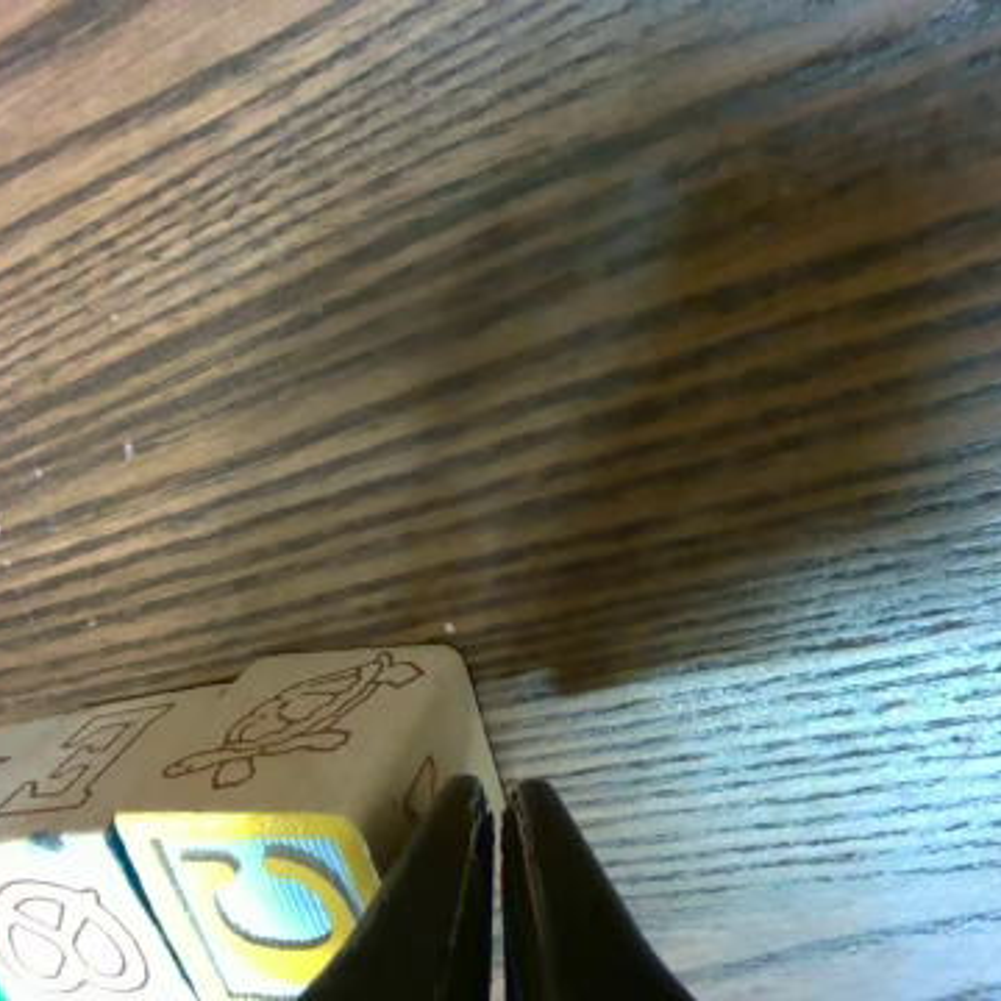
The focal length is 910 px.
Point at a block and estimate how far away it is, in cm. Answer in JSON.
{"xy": [282, 802], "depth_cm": 8.6}
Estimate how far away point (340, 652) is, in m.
0.11
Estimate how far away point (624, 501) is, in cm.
9.7
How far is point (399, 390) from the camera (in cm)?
9.9
